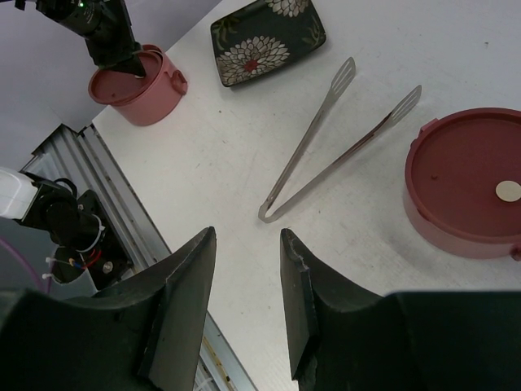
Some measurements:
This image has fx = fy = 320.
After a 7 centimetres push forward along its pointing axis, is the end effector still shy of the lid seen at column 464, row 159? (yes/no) Yes
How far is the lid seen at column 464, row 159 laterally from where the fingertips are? Right 21.6 centimetres
